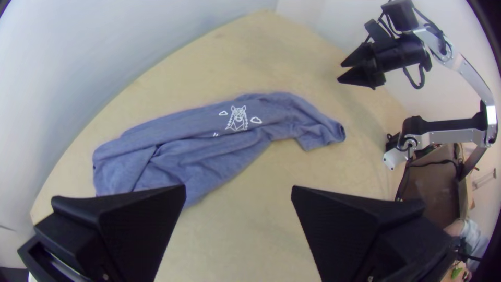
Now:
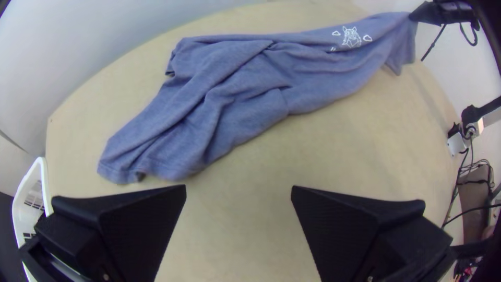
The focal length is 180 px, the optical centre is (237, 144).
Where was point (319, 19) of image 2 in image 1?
[221, 62]
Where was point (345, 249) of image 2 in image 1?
on the gripper
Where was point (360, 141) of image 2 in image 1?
[251, 212]
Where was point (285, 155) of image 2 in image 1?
[186, 240]
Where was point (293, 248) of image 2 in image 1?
out of view
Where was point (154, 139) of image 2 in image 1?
hidden
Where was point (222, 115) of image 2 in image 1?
hidden
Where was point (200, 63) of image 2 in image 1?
[110, 183]
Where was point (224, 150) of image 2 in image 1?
hidden
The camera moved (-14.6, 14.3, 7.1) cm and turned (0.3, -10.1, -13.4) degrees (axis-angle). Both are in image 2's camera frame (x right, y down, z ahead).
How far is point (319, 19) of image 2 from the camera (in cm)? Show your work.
Match in image 1: (221, 62)
Lens distortion: too large to triangulate
Estimated depth ≈ 38.6 cm
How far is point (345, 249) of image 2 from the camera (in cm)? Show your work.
Match in image 1: it moves with the camera, so can't triangulate
Estimated depth ≈ 5.2 cm
